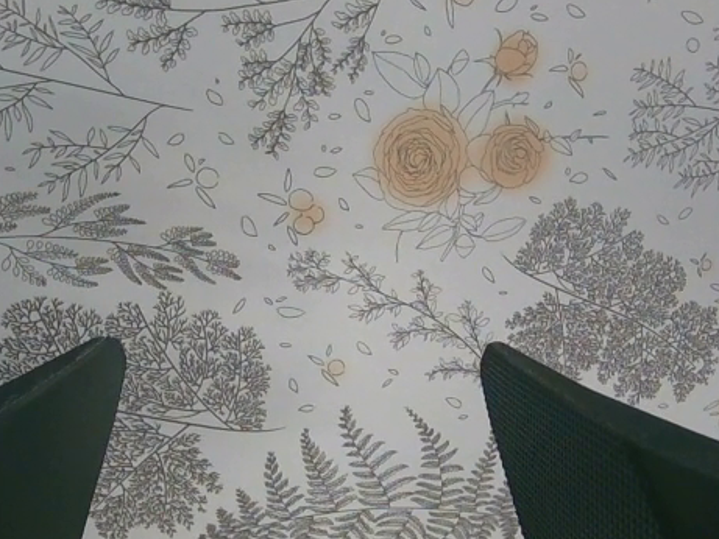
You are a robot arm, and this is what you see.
Of the point at [297, 357] and the point at [710, 460], which one is farther from the camera?
The point at [297, 357]
From the camera, how far is the point at [170, 64]?
~21 centimetres
Depth estimate for the point at [345, 225], please.
~25 centimetres
